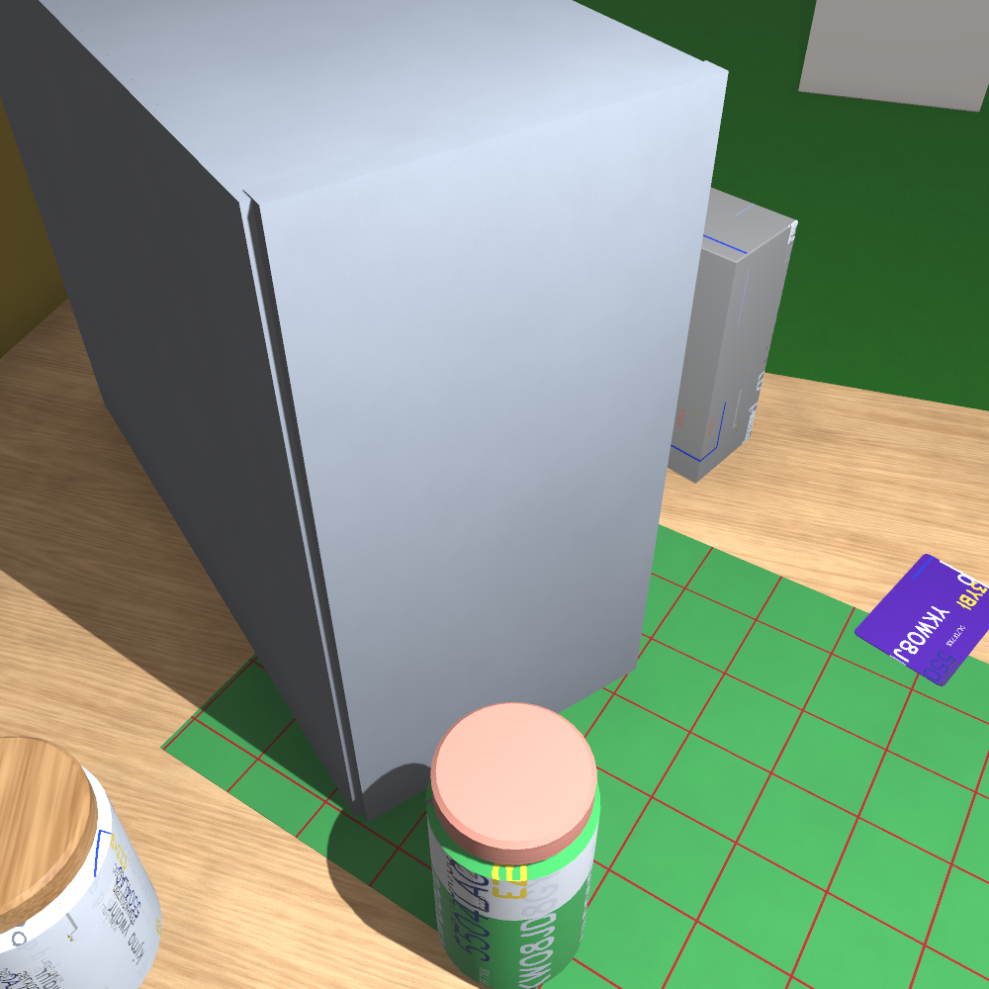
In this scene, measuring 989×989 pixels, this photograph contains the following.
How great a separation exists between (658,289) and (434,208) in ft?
0.365

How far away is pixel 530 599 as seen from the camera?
17.87 inches

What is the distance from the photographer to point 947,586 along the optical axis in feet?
1.955

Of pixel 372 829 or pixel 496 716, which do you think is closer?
pixel 496 716

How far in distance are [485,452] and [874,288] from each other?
1.857 metres

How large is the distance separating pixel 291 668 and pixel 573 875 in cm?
17.6

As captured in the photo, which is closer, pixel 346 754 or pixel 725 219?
pixel 346 754

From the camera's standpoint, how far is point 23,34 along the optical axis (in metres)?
0.440

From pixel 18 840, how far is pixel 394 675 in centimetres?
15.1

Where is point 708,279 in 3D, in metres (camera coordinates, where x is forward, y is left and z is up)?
(0.569, -0.120, 0.121)

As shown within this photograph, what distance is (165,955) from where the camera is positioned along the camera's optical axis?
1.456 ft

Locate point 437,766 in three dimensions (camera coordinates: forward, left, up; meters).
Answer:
(0.369, 0.021, -0.099)

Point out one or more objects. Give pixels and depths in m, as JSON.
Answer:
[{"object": "card", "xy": [930, 619], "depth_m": 0.578}]

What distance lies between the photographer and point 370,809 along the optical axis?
19.01 inches

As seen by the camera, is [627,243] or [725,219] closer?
[627,243]

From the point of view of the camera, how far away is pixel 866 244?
2148 mm

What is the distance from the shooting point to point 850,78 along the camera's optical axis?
267.0cm

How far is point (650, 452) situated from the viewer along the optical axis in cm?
43.8
